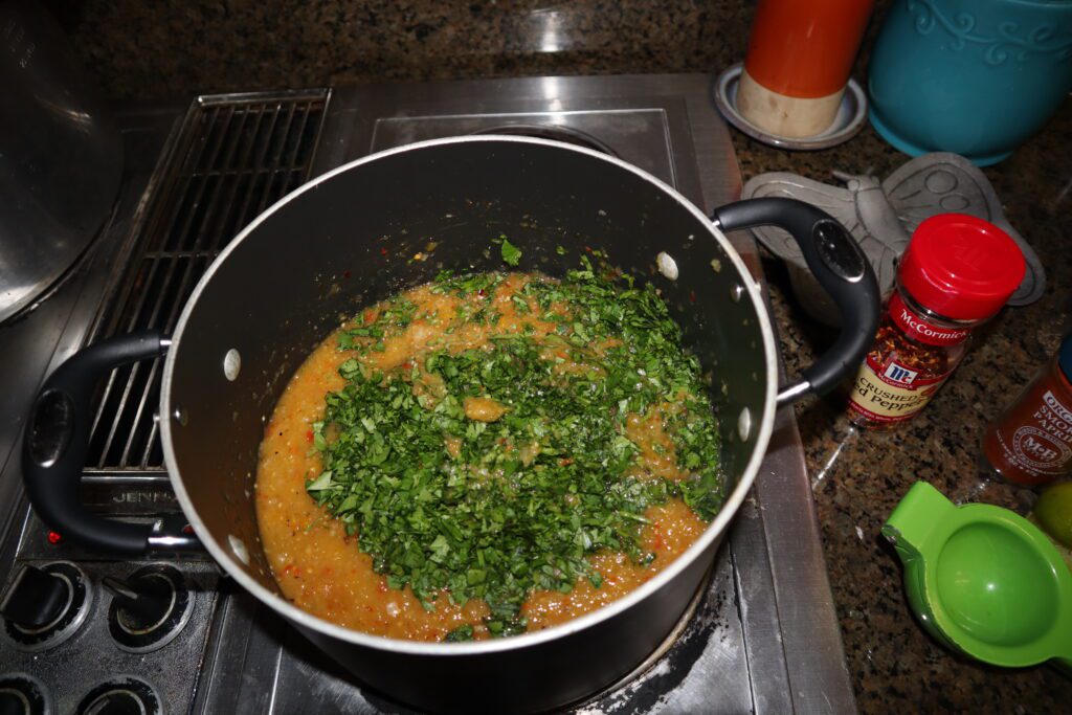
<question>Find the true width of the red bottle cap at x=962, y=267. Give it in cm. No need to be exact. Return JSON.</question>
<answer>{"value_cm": 5}</answer>
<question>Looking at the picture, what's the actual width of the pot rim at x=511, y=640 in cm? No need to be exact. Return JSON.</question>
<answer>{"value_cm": 23}</answer>
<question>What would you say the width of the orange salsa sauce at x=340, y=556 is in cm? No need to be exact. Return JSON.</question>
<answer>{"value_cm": 25}</answer>
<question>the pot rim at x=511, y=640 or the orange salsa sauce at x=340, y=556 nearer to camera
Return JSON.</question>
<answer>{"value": "pot rim"}</answer>
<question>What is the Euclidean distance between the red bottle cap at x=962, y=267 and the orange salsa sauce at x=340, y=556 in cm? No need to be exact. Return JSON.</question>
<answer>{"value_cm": 34}</answer>
